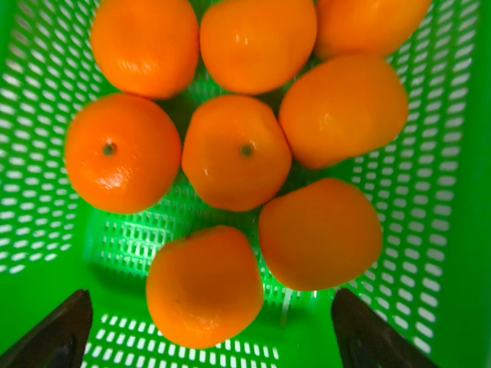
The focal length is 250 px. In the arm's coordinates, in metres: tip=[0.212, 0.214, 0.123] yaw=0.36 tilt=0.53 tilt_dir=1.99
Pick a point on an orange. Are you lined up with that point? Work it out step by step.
Orange: at (205, 297)
Where the gripper would land: (216, 260)
Error right in the picture ≈ -0.006 m
Error up in the picture ≈ -0.017 m
Picture right, in the arm's axes = (cos(yaw), sin(yaw)) = (cos(0.36), sin(0.36)) = (0.936, 0.352)
Picture up, in the arm's axes = (-sin(yaw), cos(yaw)) = (-0.352, 0.936)
Move = error right · picture right + error up · picture up = -0.006 · (0.936, 0.352) + (-0.017) · (-0.352, 0.936) = (0.000, -0.018) m
Target = tip + move = (0.212, 0.214) + (0.000, -0.018) = (0.212, 0.196) m
Length of the move = √(0.000² + (-0.018)²) = 0.018 m
Lined up (within 0.02 m)? 0.018 < 0.02, so yes
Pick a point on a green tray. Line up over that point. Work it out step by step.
Green tray: at (8, 242)
Where the gripper would land: (216, 260)
Error right in the picture ≈ -0.121 m
Error up in the picture ≈ 0.009 m
Picture right, in the arm's axes = (cos(yaw), sin(yaw)) = (cos(0.36), sin(0.36)) = (0.936, 0.352)
Picture up, in the arm's axes = (-sin(yaw), cos(yaw)) = (-0.352, 0.936)
Move = error right · picture right + error up · picture up = -0.121 · (0.936, 0.352) + 0.009 · (-0.352, 0.936) = (-0.116, -0.034) m
Target = tip + move = (0.212, 0.214) + (-0.116, -0.034) = (0.096, 0.180) m
Length of the move = √((-0.116)² + (-0.034)²) = 0.121 m
Lined up before the move (within 0.02 m)? 0.121 ≥ 0.02, so no
